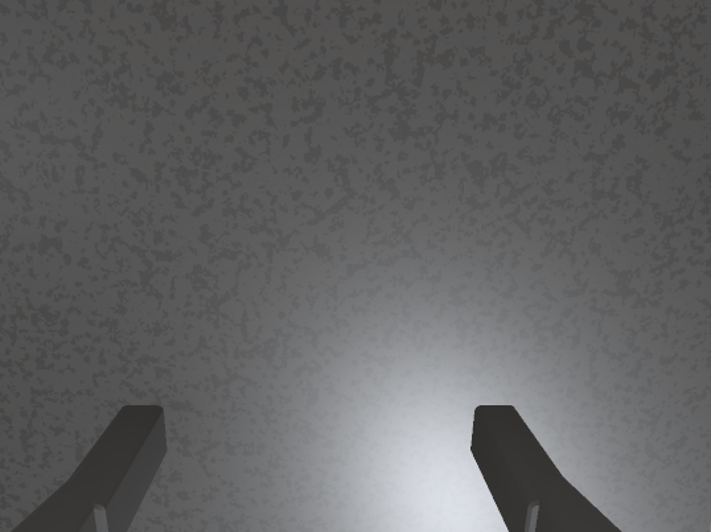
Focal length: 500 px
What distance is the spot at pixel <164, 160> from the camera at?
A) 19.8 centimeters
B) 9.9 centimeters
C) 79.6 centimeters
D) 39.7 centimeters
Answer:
B
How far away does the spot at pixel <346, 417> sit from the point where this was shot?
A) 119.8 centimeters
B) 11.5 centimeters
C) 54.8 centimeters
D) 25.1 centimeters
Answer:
B
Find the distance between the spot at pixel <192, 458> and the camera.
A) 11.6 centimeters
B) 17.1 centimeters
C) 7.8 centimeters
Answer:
A
